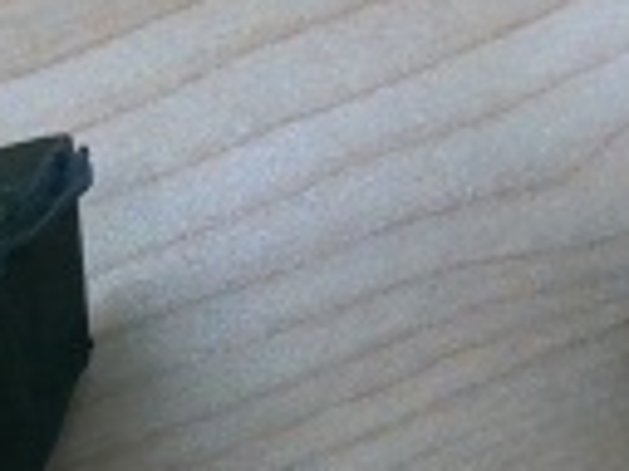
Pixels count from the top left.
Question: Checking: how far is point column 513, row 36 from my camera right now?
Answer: Its depth is about 4.9 inches.

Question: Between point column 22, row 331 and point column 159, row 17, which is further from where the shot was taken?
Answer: It would be point column 159, row 17.

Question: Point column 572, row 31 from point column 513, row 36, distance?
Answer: It's about 0.3 inches.

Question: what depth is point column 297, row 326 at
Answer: It's about 4.3 inches away.

